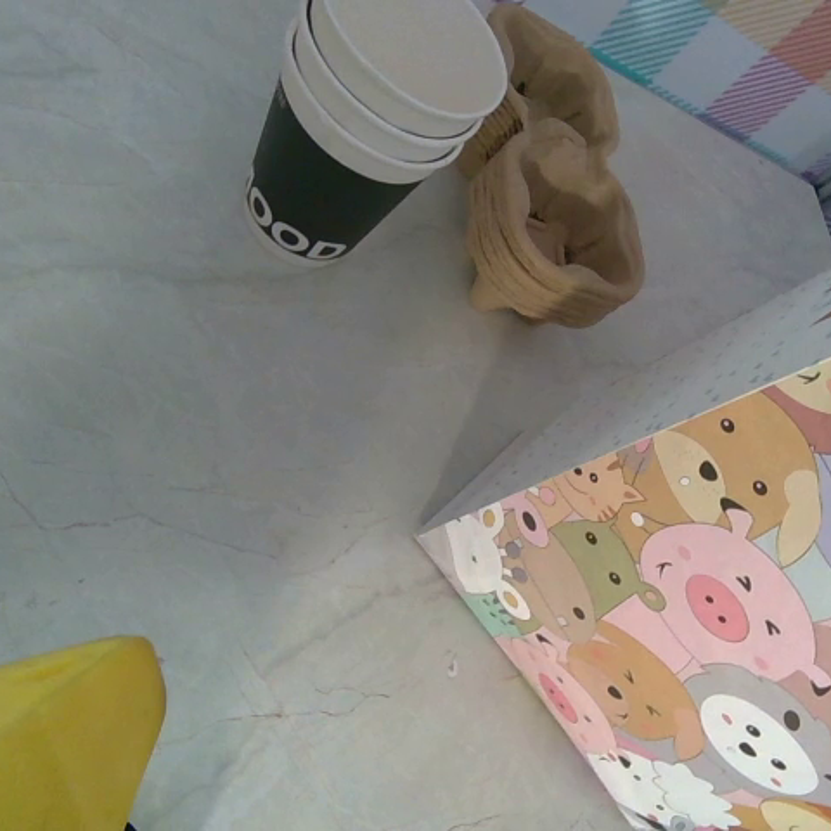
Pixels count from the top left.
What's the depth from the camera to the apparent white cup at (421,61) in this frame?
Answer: Around 271 millimeters
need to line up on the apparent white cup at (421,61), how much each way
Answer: Left: 31 millimeters / up: 82 millimeters
